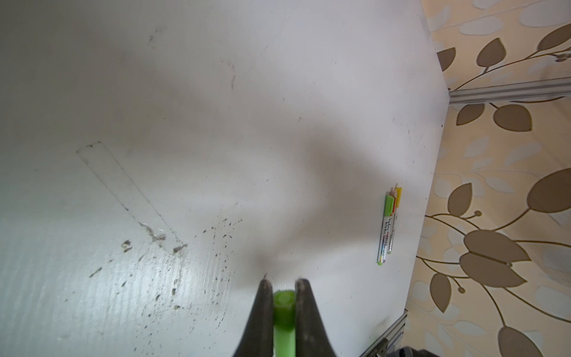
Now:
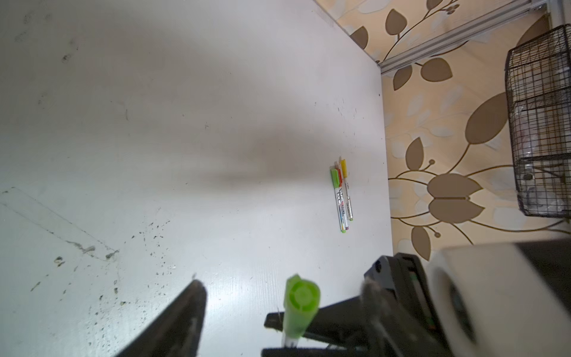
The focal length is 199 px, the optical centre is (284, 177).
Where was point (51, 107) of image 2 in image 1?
[162, 50]
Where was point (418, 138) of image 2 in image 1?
[469, 184]
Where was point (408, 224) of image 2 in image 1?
[431, 268]
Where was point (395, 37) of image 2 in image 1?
[482, 69]
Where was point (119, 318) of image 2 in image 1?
[169, 324]
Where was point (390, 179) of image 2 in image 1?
[426, 217]
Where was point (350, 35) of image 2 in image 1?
[437, 52]
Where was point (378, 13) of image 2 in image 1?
[479, 38]
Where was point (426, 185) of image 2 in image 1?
[464, 235]
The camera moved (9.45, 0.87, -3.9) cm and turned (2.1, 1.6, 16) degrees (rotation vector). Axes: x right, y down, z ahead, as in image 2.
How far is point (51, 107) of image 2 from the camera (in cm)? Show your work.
Same point in image 1: (162, 50)
Lens distortion: small, but non-square pixels can throw off triangulation
Depth by eye ~ 16.3 cm
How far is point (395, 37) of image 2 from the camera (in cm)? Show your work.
Same point in image 1: (482, 69)
Lens distortion: small, but non-square pixels can throw off triangulation
Depth by eye ~ 62.0 cm
